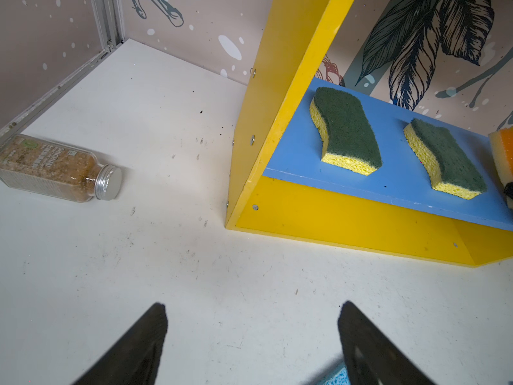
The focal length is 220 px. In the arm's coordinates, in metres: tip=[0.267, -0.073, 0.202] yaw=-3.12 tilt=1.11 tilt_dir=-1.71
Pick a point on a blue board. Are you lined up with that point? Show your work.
Blue board: at (396, 185)
Where the gripper would land if lowered straight down: (197, 338)
Offset right in the picture: about 0.204 m
Offset up in the picture: about 0.141 m
Picture right, in the arm's axes = (cos(yaw), sin(yaw)) = (cos(-3.12), sin(-3.12)) = (-1.000, -0.022)
Picture up, in the arm's axes = (-sin(yaw), cos(yaw)) = (0.022, -1.000)
Move = offset right * picture right + offset up * picture up = 0.204 * (-1.000, -0.022) + 0.141 * (0.022, -1.000) = (-0.201, -0.145) m
Goal = tip + move = (0.267, -0.073) + (-0.201, -0.145) = (0.066, -0.218) m
Distance to move = sqrt((-0.201)^2 + (-0.145)^2) = 0.248 m
Lined up (within 0.02 m)? 0.248 >= 0.02, so no
